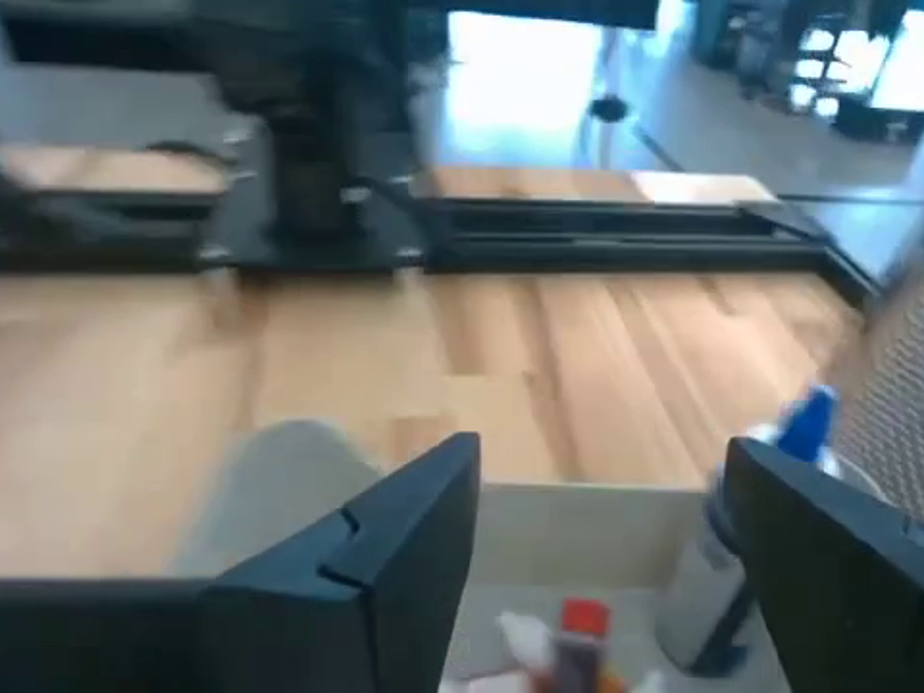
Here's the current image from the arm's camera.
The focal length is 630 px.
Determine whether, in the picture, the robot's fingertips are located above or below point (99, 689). above
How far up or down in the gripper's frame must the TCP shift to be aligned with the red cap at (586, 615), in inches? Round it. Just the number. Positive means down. 4
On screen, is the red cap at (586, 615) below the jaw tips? yes
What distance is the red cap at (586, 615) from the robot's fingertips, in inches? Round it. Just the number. 4
